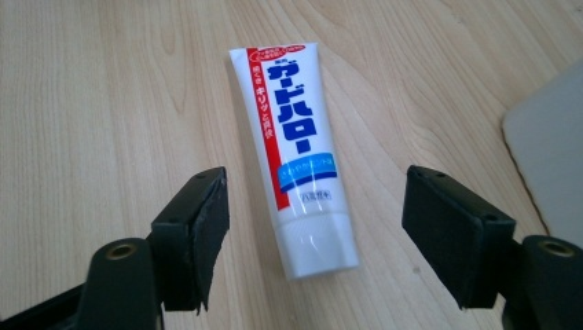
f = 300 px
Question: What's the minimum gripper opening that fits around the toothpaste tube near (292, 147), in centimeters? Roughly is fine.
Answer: 4

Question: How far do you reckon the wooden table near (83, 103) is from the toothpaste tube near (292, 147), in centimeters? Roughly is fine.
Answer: 14

